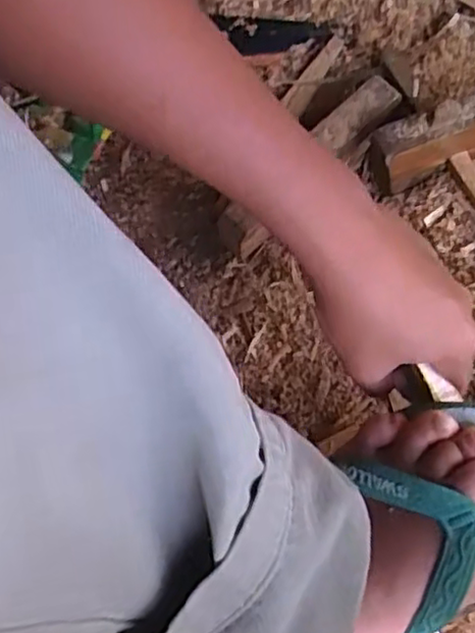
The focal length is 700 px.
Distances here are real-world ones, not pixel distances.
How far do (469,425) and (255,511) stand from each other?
6.31 inches

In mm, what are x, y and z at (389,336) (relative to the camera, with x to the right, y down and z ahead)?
(78, 10, 358)

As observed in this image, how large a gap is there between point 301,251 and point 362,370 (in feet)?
0.27

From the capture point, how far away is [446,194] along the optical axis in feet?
1.86

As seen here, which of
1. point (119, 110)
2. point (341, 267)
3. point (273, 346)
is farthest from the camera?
point (273, 346)

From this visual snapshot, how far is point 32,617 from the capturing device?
0.20 meters

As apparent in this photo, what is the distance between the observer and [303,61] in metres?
0.64

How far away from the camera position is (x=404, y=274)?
0.35 metres

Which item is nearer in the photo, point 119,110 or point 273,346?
point 119,110

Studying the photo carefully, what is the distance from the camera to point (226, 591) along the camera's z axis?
231mm

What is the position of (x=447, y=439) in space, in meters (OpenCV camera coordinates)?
(0.106, 0.062, 0.349)

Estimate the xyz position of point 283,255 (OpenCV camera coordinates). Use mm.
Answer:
(40, -52, 598)

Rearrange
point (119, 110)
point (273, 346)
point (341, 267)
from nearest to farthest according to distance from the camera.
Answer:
point (119, 110)
point (341, 267)
point (273, 346)

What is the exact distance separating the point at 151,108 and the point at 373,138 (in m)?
0.29

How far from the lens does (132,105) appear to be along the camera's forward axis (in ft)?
0.96

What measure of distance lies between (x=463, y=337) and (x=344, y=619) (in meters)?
0.17

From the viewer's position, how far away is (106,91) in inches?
11.48

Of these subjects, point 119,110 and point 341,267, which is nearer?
point 119,110

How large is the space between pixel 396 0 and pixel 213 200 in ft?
0.86

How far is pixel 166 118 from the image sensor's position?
29.1 centimetres

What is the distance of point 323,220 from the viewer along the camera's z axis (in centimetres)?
32.4

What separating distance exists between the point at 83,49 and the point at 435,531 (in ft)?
0.88
